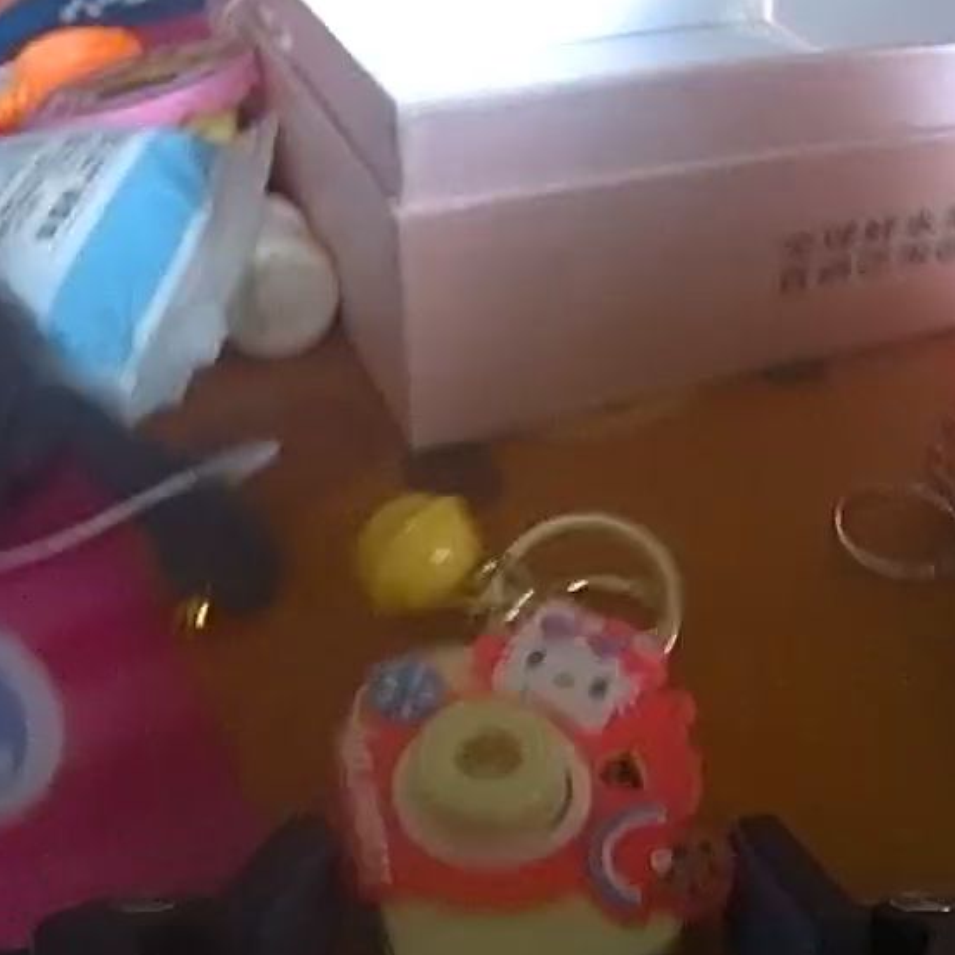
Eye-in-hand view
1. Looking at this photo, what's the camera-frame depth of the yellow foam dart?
No yellow foam dart in view, so I can't say.
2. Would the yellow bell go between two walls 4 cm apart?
Yes.
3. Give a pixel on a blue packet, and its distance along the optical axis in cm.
(102,222), 23.0 cm
